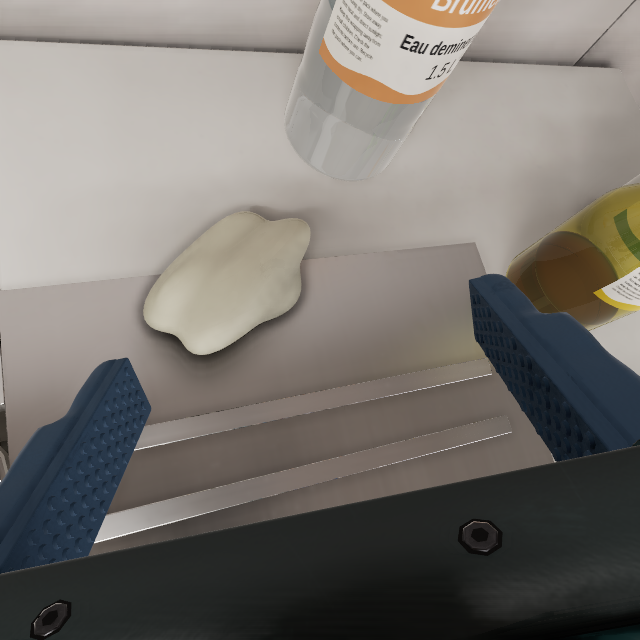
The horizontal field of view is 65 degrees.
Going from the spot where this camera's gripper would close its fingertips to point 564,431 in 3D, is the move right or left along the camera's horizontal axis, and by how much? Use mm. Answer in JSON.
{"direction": "right", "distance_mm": 51}

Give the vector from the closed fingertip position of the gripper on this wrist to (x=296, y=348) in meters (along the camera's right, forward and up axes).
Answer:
(-0.009, 0.161, -0.010)

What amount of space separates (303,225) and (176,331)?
0.320 feet

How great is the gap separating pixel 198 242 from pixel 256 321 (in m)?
0.059

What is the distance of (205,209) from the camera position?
0.330 m

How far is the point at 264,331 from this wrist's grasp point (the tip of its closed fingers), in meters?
0.162

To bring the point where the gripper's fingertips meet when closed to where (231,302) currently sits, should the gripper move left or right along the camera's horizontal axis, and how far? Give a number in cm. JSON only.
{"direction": "left", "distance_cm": 4.1}

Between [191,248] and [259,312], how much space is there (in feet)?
0.187

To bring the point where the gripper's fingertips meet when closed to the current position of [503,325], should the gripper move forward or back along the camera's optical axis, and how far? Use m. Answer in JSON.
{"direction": "back", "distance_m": 0.032}

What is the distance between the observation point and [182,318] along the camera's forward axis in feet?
0.882

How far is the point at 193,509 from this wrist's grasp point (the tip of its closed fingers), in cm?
15.8

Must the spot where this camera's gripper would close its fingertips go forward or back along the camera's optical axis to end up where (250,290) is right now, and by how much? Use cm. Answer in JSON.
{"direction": "forward", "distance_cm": 12.0}

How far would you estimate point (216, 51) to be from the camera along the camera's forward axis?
37.6 cm

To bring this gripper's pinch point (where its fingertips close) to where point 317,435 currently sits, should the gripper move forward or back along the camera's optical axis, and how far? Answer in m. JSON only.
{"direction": "forward", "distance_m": 0.147}

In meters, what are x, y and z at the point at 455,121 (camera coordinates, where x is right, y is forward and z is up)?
(0.113, 0.424, 0.166)

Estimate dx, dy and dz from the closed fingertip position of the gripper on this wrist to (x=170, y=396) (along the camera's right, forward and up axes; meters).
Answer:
(-0.078, 0.130, -0.035)

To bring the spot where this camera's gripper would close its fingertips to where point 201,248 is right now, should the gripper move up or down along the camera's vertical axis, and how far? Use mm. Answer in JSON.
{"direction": "up", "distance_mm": 49}

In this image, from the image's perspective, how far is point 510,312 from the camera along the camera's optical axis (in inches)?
4.83

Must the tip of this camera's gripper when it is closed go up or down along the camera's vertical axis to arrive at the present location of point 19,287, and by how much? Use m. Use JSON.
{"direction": "up", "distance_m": 0.026}

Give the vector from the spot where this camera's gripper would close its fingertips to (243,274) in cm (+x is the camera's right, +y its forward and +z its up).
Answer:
(-3.6, 12.0, 3.3)
